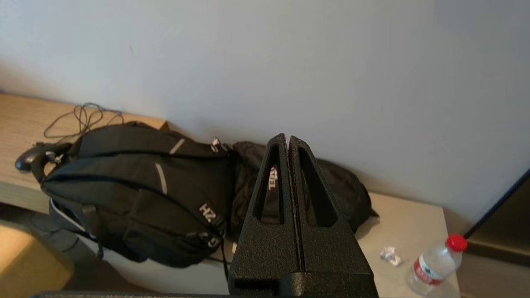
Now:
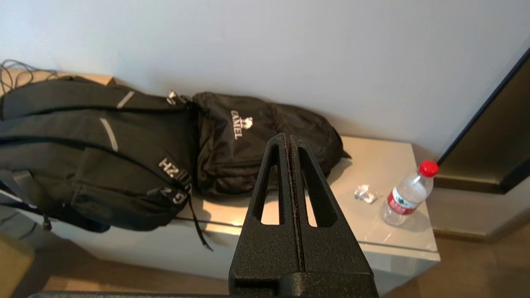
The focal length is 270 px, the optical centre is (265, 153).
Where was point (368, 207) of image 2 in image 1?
[393, 270]
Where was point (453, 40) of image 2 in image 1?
[486, 117]
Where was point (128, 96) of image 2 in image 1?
[179, 143]
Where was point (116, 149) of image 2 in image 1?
[165, 192]
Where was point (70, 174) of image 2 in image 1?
[126, 211]
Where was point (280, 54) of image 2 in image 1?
[317, 115]
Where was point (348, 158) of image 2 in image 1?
[376, 217]
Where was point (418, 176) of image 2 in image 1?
[446, 248]
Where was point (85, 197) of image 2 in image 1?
[135, 233]
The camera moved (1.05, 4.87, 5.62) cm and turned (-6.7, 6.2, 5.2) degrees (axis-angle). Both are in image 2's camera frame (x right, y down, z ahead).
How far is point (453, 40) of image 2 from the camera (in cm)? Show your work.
Same point in image 1: (486, 117)
Lens distortion: small
With the camera's turn undone = (486, 117) rotated by (6.7, -6.2, -5.2) degrees = (441, 71)
Shift in y = 71 - 40 = 31 px
Pixels from centre = 71 - 153 = -82 px
Depth = (focal length * move down - pixels from centre * move ahead) / shift = (270 * 4.87 - (-82) * 5.62) / 31 = (1314.9 - (-460.84)) / 31 = 1775.74 / 31 = 57.3 cm
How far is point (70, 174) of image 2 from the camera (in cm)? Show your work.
Same point in image 1: (126, 211)
Lens distortion: small
With the camera's turn undone = (126, 211) rotated by (6.7, -6.2, -5.2) degrees = (95, 195)
Shift in x = 95 - 70 = 25 px
Pixels from centre = 95 - 265 = -170 px
Depth = (focal length * move right - pixels from centre * move ahead) / shift = (270 * 1.05 - (-170) * 5.62) / 25 = (283.5 - (-955.4)) / 25 = 1238.9 / 25 = 49.6 cm
